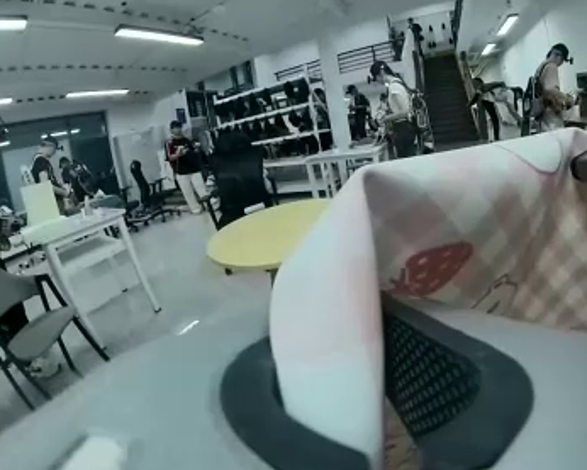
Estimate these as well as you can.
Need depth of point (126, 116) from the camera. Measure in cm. Along the camera's viewing axis, point (126, 116) is 503.2cm out.
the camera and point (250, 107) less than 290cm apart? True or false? False.
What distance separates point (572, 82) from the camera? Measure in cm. Point (572, 82) lies at roughly 177.6cm from the camera.
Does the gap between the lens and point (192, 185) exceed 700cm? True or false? False.
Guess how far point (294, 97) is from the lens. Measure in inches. Seen from the camera, point (294, 97) lies at a depth of 131.2in.
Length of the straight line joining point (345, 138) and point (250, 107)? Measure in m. Between point (345, 138) and point (250, 107), the distance is 1.622m.
